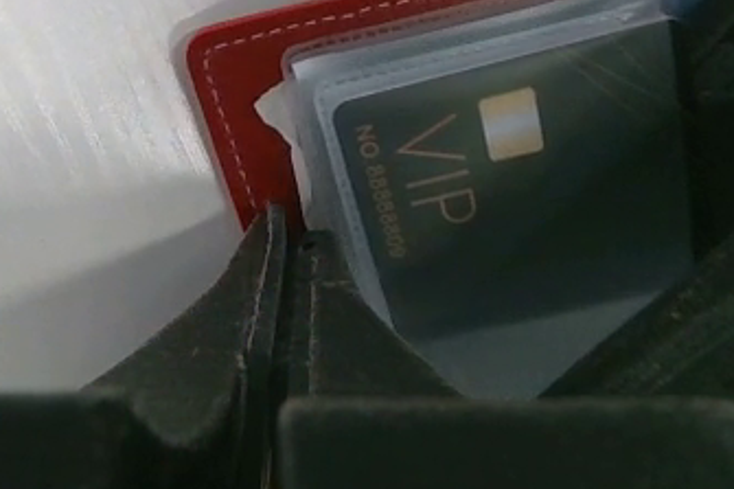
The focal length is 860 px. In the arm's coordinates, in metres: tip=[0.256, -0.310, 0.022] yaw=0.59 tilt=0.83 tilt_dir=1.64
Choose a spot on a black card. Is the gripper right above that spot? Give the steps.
Black card: at (518, 185)
Going straight down, the gripper lands at: (286, 239)
Gap right in the image ≈ 0.028 m
Gap up in the image ≈ 0.013 m
Image right, in the arm's axes = (cos(yaw), sin(yaw)) = (cos(0.59), sin(0.59)) = (0.831, 0.556)
Image up, in the arm's axes = (-sin(yaw), cos(yaw)) = (-0.556, 0.831)
Move = gap right * image right + gap up * image up = 0.028 * (0.831, 0.556) + 0.013 * (-0.556, 0.831) = (0.016, 0.026) m
Goal = tip + move = (0.256, -0.310) + (0.016, 0.026) = (0.272, -0.284) m
Distance to move = sqrt(0.016^2 + 0.026^2) = 0.031 m
Lined up (within 0.02 m)? 0.031 >= 0.02, so no
